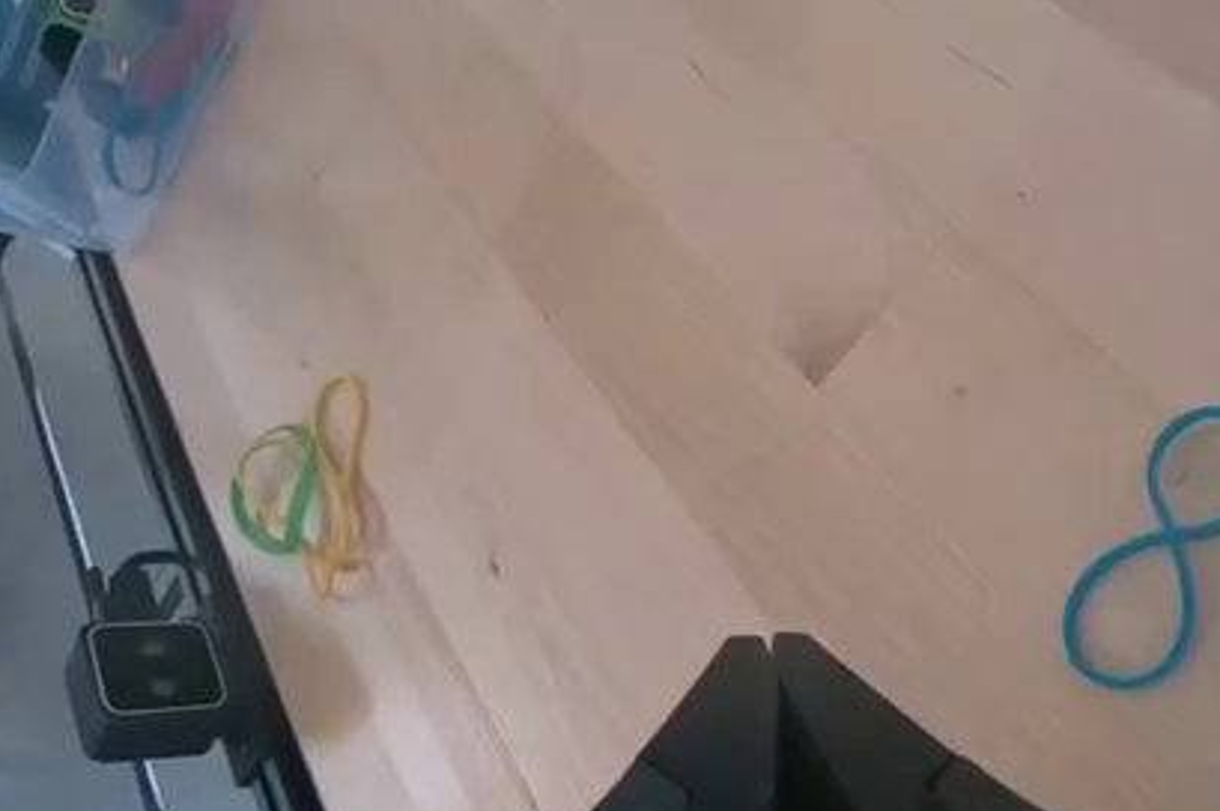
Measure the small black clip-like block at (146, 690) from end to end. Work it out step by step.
Real size ≈ 5.2 cm
Edges: (141, 621), (151, 755)
Apparent size = √((151 − 141)² + (755 − 621)²) = 134 px
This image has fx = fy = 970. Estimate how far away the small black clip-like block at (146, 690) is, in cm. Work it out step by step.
Depth = focal length × real size ÷ apparent size = 970 × 5.2 ÷ 134 = 37.6 cm
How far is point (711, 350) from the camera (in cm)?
25.4
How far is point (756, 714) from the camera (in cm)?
8.2
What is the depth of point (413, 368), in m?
0.336
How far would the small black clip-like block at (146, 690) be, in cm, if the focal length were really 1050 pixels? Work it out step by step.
Depth = focal length × real size ÷ apparent size = 1050 × 5.2 ÷ 134 = 40.7 cm
